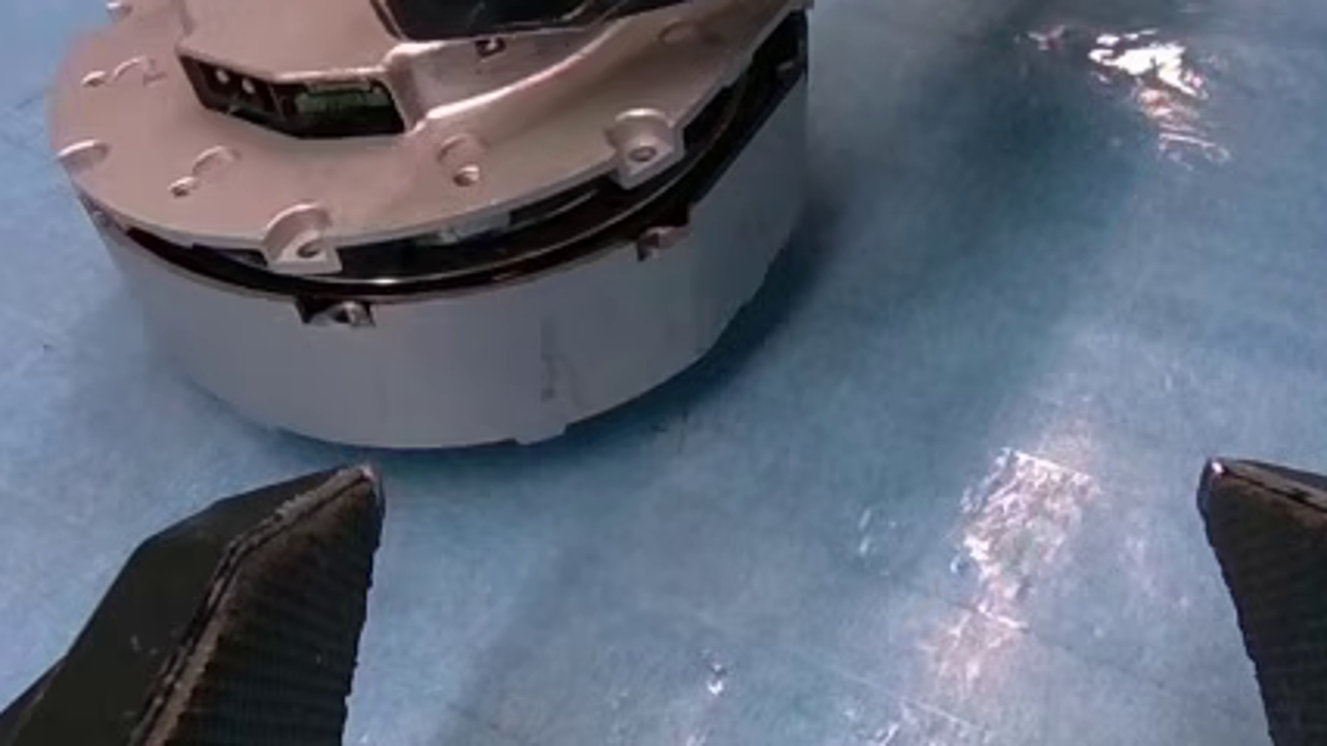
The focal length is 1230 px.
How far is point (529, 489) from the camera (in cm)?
15.2
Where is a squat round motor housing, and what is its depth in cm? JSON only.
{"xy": [396, 244], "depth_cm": 12.9}
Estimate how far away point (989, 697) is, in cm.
13.1
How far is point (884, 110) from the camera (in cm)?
20.1
